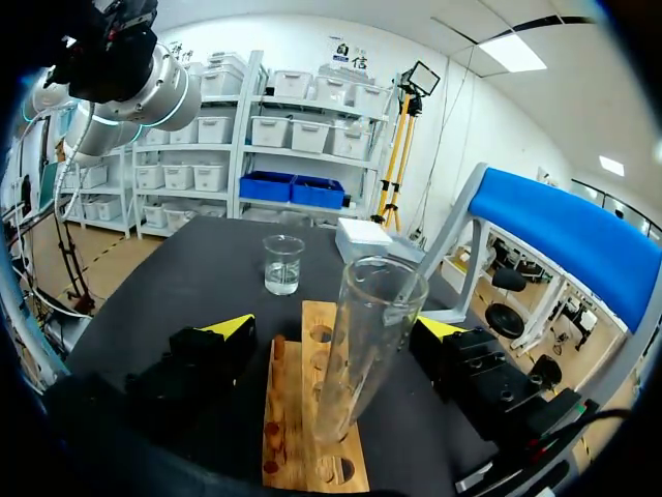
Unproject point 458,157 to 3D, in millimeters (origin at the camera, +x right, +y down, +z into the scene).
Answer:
(1548, -1056, 2279)

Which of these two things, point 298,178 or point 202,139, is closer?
point 202,139

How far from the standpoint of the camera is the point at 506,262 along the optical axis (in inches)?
93.49

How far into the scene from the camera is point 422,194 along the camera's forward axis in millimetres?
2401

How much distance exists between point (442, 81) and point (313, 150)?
1918 mm

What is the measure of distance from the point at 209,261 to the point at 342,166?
6.496 ft

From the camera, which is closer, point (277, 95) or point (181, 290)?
point (181, 290)

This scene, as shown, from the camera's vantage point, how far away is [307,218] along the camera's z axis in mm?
2155

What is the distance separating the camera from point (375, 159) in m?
1.973

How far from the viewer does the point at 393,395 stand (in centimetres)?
20.5

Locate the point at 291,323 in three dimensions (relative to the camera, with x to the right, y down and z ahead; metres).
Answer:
(-0.063, 0.117, 0.294)

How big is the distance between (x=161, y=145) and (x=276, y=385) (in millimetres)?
2148

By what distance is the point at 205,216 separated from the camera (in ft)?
1.918

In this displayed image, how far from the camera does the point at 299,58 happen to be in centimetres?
162.5

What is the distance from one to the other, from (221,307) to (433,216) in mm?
2713

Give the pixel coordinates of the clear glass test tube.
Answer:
[363, 342]

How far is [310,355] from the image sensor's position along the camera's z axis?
0.155 m

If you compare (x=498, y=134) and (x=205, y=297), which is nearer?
(x=205, y=297)
